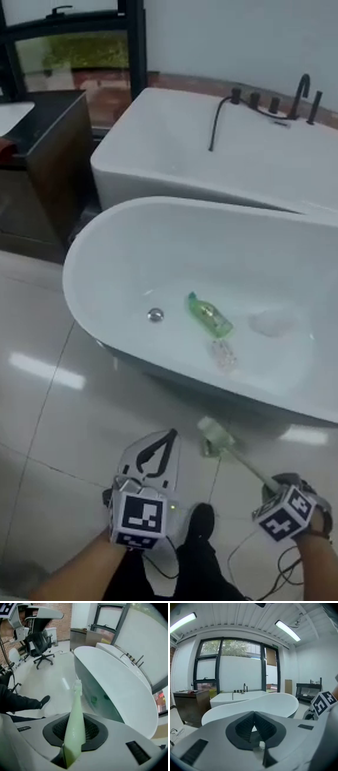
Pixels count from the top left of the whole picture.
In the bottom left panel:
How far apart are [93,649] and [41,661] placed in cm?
162.5

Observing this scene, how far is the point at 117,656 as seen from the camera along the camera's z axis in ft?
2.316

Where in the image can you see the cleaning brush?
(73, 724)

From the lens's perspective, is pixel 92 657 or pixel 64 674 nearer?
pixel 92 657

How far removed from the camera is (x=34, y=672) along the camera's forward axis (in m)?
0.982

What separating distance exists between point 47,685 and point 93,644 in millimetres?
1545

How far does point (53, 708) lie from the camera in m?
0.755

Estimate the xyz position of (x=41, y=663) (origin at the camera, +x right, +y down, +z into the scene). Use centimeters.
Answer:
(-131.7, -76.9, 115.9)

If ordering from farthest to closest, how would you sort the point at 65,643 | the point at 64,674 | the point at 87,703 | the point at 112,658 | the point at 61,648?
the point at 65,643, the point at 61,648, the point at 64,674, the point at 87,703, the point at 112,658

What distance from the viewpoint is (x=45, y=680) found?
0.967 m

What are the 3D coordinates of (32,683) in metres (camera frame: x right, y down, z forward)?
(-1.266, -0.093, 0.841)

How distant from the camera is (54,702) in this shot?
0.807 metres

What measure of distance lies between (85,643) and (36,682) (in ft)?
4.987

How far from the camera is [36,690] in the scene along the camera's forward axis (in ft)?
2.672

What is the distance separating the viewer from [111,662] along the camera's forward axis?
752 mm

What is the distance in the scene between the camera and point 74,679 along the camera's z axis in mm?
1152

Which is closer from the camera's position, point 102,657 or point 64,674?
point 102,657

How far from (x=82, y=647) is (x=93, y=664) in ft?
1.166
